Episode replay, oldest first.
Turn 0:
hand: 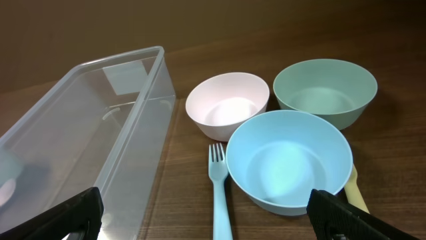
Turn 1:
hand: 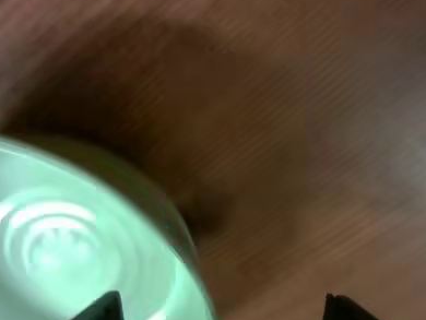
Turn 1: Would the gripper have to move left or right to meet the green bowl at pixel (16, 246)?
Left
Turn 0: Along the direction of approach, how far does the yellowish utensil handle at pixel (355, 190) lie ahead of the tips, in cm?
9.7 centimetres
